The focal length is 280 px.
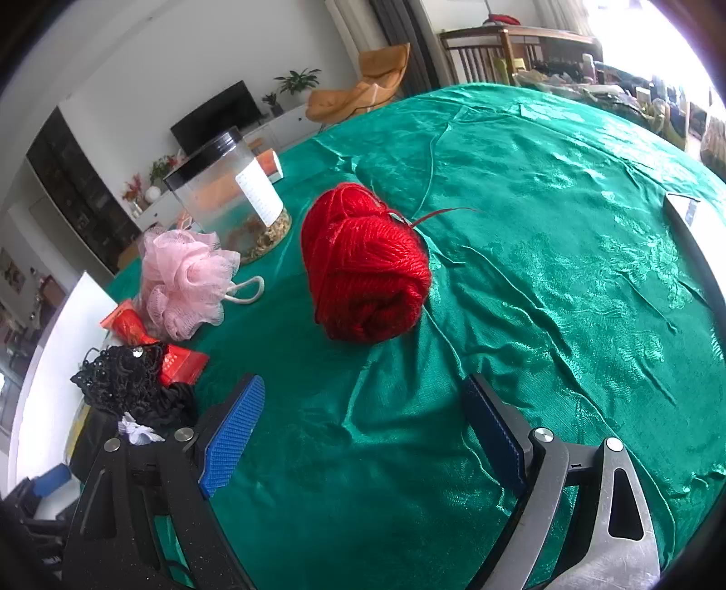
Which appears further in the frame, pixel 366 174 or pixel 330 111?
pixel 330 111

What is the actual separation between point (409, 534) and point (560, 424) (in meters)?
0.076

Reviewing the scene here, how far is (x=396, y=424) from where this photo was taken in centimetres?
11.6

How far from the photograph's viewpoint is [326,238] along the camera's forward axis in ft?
0.408

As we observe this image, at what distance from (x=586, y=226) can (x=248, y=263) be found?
28.9 centimetres

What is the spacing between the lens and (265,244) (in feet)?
0.830

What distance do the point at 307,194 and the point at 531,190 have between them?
0.769 feet

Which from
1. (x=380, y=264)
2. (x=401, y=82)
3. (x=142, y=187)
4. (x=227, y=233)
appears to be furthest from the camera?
(x=142, y=187)

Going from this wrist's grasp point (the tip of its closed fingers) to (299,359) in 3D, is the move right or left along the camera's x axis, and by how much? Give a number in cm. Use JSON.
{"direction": "left", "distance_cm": 3.6}

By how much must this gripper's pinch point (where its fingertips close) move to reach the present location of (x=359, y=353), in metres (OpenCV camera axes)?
(-0.001, -0.008, 0.019)

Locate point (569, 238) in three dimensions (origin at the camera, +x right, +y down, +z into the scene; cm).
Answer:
(13.7, -4.0, 14.1)

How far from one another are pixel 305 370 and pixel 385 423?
58mm

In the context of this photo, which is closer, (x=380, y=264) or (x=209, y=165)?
(x=380, y=264)

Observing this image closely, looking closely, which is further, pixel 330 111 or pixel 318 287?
pixel 330 111

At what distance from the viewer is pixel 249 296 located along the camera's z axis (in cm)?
22.0

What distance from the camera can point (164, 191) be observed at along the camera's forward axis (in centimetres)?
225.4

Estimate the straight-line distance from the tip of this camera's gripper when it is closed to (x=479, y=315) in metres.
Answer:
0.067

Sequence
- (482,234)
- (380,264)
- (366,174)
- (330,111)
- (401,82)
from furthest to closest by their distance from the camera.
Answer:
(401,82)
(330,111)
(366,174)
(482,234)
(380,264)

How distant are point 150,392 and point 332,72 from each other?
9.852 ft

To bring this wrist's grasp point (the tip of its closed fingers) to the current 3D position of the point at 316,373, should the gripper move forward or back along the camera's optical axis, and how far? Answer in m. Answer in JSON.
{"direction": "forward", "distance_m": 0.021}

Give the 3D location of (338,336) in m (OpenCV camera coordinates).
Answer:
(-0.010, 0.017, 0.131)

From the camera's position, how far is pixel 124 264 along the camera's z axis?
7.175 ft

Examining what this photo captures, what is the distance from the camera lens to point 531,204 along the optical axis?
0.173 meters

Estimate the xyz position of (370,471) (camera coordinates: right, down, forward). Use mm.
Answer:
(5, 75, 106)

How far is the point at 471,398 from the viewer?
0.325ft

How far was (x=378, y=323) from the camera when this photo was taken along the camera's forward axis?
0.123 metres

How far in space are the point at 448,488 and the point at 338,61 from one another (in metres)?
3.090
